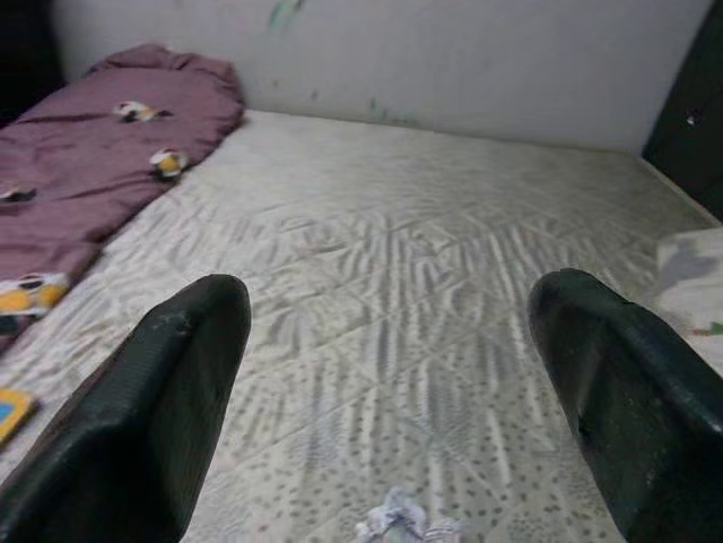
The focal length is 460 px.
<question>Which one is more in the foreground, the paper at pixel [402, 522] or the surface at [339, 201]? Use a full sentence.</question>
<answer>When the paper at pixel [402, 522] and the surface at [339, 201] are compared by distance to the camera, the closer is the paper at pixel [402, 522].</answer>
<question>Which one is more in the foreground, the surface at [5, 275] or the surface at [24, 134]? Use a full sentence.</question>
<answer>When the surface at [5, 275] and the surface at [24, 134] are compared by distance to the camera, the closer is the surface at [5, 275].</answer>
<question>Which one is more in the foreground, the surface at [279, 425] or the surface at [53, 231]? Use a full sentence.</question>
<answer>When the surface at [279, 425] and the surface at [53, 231] are compared by distance to the camera, the closer is the surface at [279, 425].</answer>
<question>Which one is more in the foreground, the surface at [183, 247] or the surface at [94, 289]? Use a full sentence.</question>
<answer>When the surface at [183, 247] and the surface at [94, 289] are compared by distance to the camera, the closer is the surface at [94, 289].</answer>
